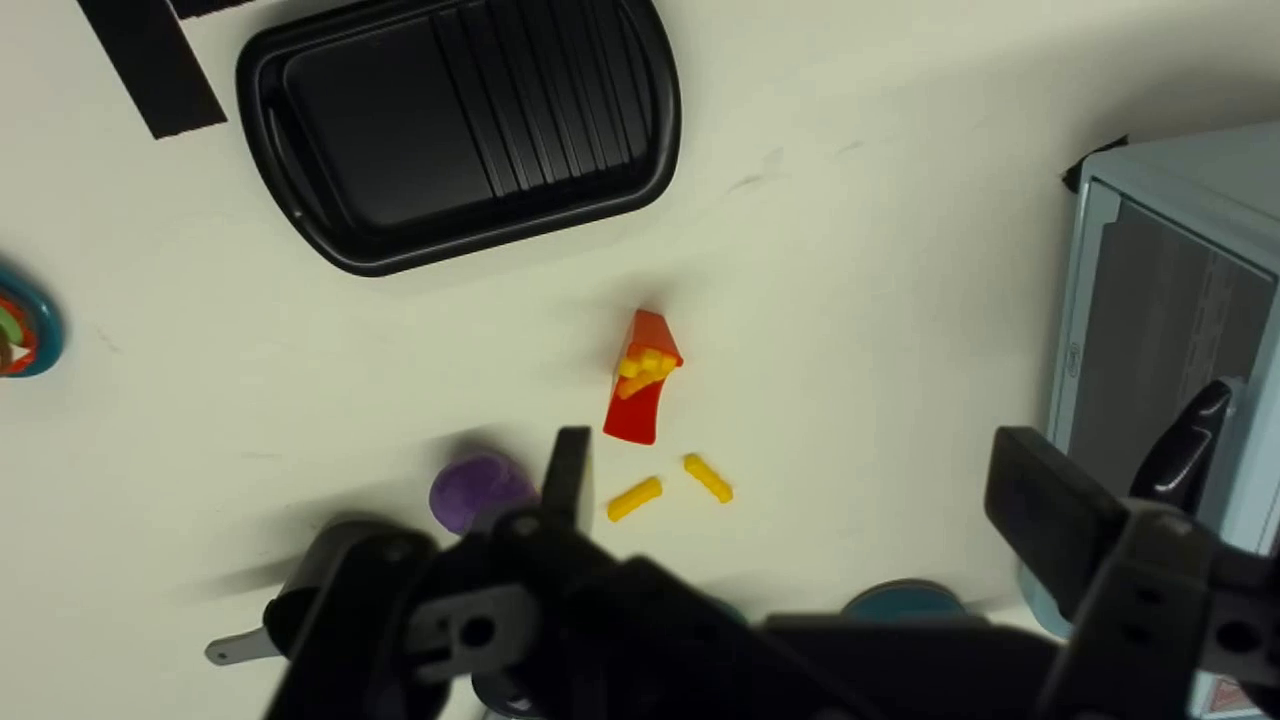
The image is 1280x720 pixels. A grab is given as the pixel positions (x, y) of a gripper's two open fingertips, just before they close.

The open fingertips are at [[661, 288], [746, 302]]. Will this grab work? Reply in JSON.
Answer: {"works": false, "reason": "misses"}

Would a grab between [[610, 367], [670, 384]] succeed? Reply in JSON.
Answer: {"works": true}

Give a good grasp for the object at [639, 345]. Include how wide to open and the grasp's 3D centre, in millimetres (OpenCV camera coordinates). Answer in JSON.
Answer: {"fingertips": [[602, 367], [676, 383]], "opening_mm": 53, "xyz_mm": [-2, 9, 511]}

